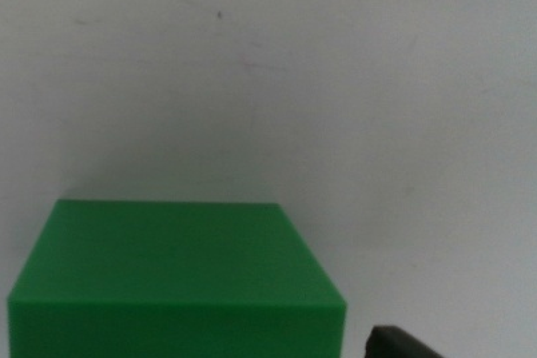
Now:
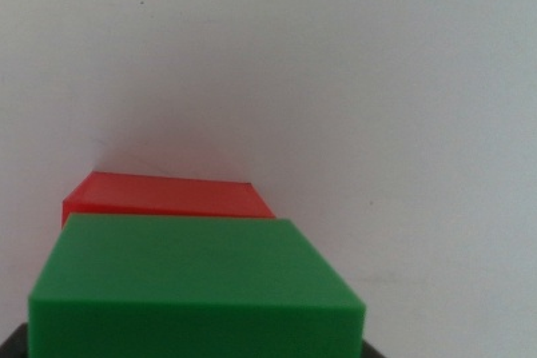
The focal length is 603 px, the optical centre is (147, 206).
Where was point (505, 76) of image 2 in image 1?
out of view
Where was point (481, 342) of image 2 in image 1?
out of view
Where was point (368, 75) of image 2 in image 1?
out of view
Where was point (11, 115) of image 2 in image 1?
out of view
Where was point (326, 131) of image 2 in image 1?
out of view
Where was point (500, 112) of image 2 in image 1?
out of view
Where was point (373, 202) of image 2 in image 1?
out of view
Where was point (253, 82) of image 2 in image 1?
out of view
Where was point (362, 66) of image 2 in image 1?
out of view
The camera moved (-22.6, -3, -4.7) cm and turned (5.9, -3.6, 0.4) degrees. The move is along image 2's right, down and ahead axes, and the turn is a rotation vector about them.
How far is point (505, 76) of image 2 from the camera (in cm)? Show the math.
Same point in image 1: out of view, so can't triangulate
Depth ≈ 17.6 cm
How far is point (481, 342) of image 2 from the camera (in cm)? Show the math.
Same point in image 1: out of view, so can't triangulate
Depth ≈ 19.3 cm
